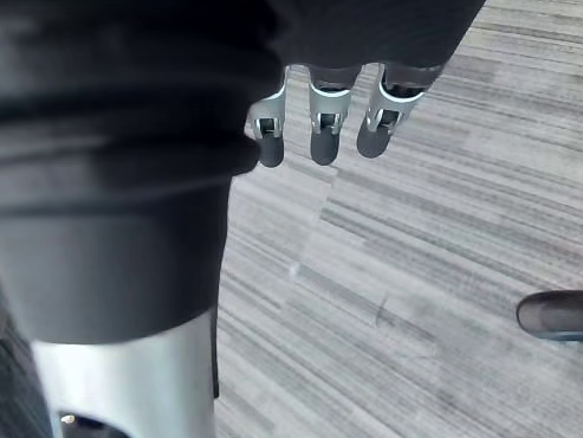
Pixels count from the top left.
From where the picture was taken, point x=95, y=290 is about 51mm away.
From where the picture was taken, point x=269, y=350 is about 731mm away.
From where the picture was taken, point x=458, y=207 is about 576mm away.
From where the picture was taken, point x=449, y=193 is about 584mm away.
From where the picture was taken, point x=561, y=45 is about 528mm away.
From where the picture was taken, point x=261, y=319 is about 748mm away.
